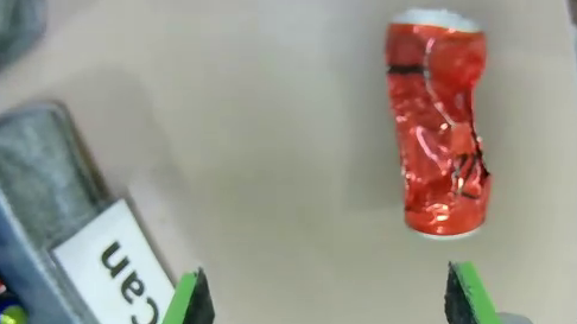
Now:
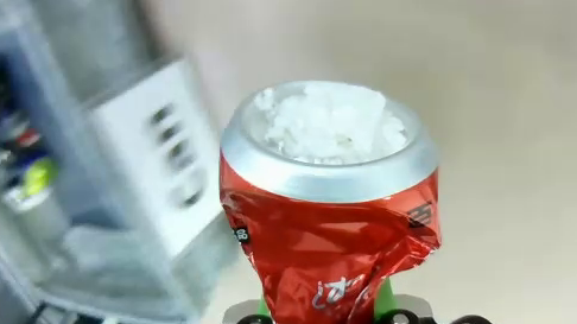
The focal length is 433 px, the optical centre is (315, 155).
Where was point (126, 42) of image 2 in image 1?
[72, 190]
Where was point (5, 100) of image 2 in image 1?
out of view
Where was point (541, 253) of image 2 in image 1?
hidden
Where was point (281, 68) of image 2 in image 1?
[209, 196]
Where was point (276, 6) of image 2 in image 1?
[194, 143]
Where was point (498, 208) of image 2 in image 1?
[431, 279]
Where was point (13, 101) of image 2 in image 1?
out of view
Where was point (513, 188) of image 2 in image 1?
[439, 257]
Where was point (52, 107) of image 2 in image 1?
[15, 257]
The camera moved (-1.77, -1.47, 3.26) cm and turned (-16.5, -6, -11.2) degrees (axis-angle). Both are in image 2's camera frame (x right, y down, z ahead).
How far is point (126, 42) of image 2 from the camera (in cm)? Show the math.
Same point in image 1: (72, 190)
Lens distortion: too large to triangulate
Depth by eye ≈ 22.8 cm
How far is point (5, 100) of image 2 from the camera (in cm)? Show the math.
Same point in image 1: out of view, so can't triangulate
Depth by eye ≈ 29.7 cm
